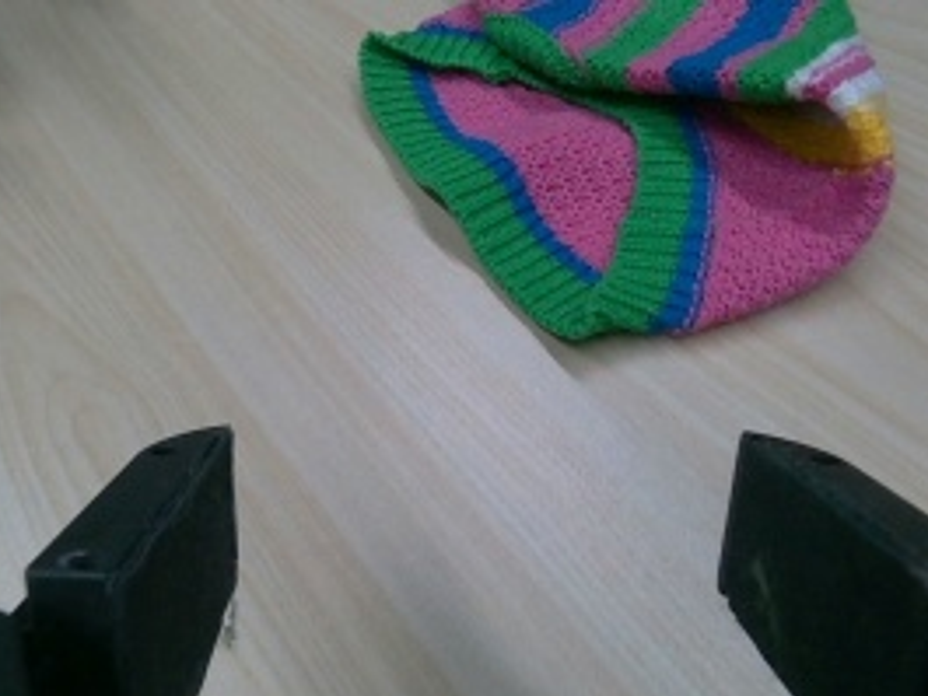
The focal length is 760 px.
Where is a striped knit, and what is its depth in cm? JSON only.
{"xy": [646, 138], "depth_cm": 21.4}
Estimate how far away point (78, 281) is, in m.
0.221
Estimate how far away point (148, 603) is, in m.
0.072
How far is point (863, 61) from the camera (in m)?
0.191
